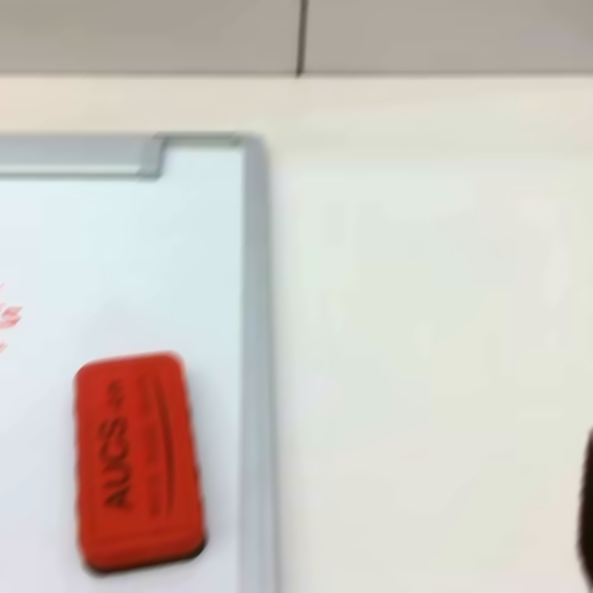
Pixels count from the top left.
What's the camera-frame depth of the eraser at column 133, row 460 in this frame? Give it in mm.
380
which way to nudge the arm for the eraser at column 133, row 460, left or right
left
